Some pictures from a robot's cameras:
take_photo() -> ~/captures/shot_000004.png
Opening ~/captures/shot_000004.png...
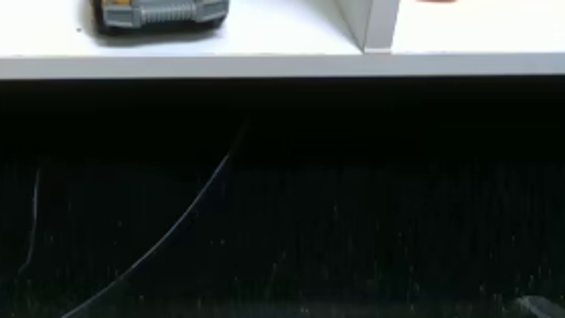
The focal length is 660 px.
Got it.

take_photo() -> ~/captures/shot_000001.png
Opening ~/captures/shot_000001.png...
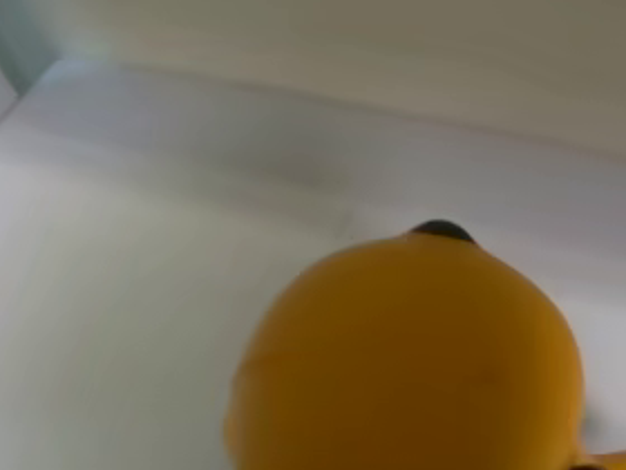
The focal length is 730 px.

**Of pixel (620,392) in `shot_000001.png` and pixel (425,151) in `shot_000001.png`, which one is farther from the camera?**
pixel (425,151) in `shot_000001.png`

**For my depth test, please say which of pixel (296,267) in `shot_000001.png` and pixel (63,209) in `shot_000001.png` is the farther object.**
pixel (63,209) in `shot_000001.png`

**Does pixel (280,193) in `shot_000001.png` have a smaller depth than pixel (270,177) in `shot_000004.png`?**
yes

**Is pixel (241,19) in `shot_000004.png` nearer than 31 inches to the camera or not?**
yes

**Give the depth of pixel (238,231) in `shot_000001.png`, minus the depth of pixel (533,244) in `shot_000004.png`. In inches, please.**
-3.7

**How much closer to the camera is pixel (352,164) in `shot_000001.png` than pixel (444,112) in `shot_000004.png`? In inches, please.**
7.1

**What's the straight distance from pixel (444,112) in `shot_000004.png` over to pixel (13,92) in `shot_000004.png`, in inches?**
11.2

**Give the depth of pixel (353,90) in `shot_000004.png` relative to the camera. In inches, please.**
18.2

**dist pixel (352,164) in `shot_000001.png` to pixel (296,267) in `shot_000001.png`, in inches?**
1.9

